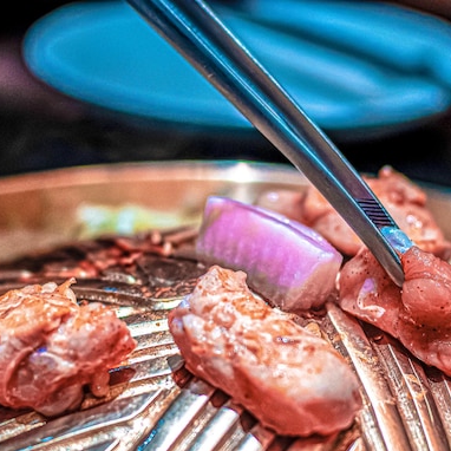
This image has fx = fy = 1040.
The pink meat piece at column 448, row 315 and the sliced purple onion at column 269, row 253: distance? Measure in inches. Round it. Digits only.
2

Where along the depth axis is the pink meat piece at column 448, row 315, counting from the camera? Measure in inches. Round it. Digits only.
11

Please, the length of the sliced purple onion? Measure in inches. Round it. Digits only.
2

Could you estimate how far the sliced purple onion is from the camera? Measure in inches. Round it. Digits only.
13

